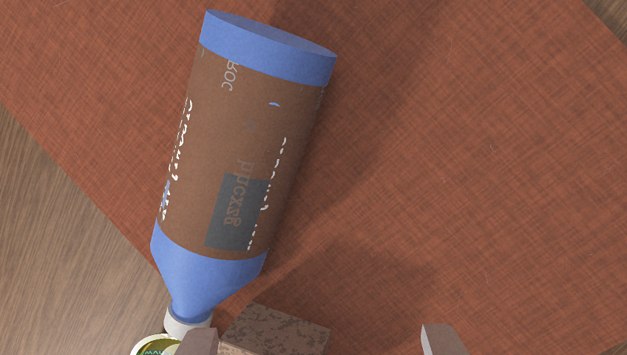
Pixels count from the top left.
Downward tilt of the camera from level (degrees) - 67°
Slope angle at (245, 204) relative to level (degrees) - 41°
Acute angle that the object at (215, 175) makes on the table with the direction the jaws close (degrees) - 69°
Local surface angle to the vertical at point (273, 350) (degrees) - 0°
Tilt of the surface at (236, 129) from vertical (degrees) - 75°
